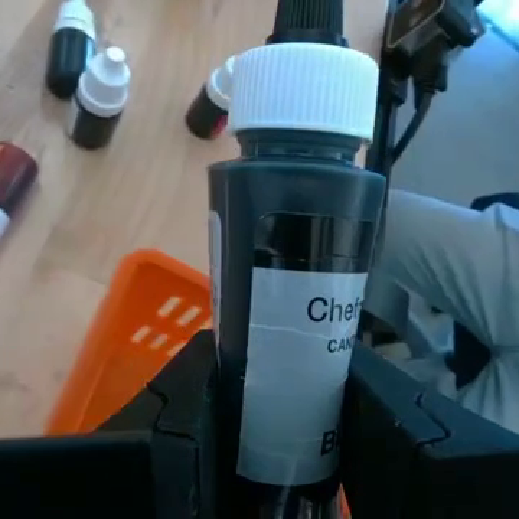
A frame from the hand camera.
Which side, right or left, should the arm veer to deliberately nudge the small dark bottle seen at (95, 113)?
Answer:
left
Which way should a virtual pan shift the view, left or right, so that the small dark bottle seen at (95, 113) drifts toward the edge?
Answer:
right
